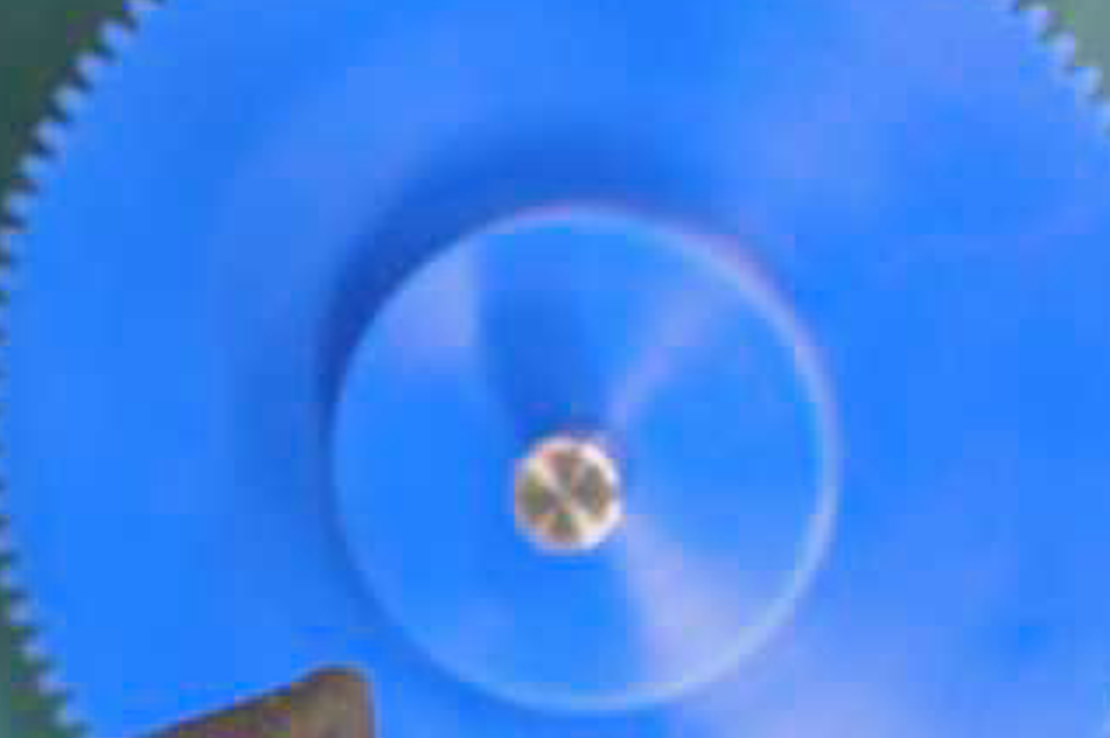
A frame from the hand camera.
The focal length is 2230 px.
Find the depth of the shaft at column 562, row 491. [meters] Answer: approx. 0.256m
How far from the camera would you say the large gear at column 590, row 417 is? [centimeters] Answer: approx. 27.0cm
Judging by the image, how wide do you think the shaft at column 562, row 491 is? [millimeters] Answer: approx. 12mm
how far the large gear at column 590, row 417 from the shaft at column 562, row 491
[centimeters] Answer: approx. 1.7cm
